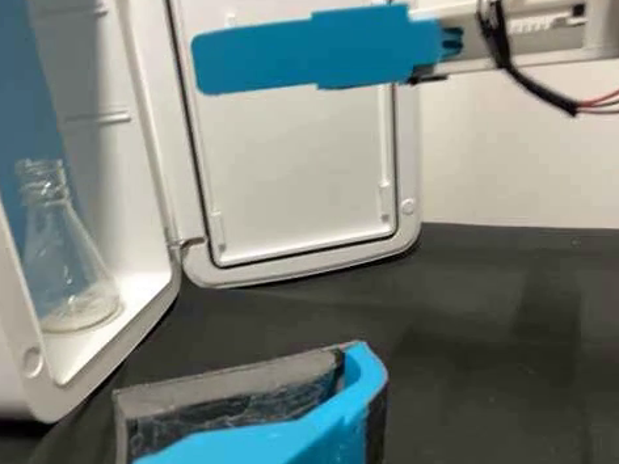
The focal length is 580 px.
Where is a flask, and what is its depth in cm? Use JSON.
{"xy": [66, 254], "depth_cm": 50.1}
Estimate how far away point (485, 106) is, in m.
0.670
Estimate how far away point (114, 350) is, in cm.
48.2
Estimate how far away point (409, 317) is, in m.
0.517
